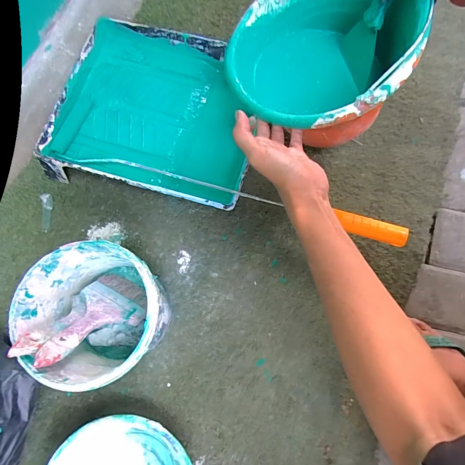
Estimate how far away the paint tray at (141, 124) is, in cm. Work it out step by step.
Endpoints: (46, 125), (247, 166)
Physical size ≈ 36.2 cm
Apparent size = √((247 - 46)² + (166 - 125)²) = 205 px
Focal length ≈ 320 px
Distance from the camera = focal length · physical size / apparent size = 320 · 36.2 / 205 = 56.5 cm
